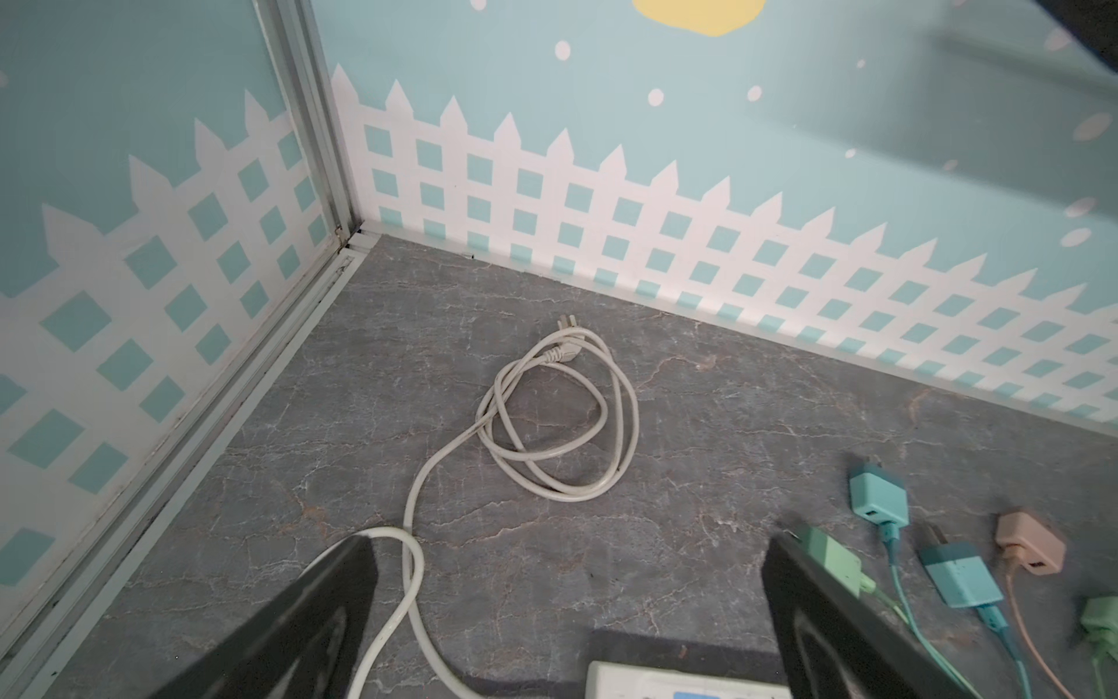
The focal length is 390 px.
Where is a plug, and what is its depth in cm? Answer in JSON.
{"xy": [956, 569], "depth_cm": 34.8}
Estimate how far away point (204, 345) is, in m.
0.373
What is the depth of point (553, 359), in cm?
41.0
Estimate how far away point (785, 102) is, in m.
0.365
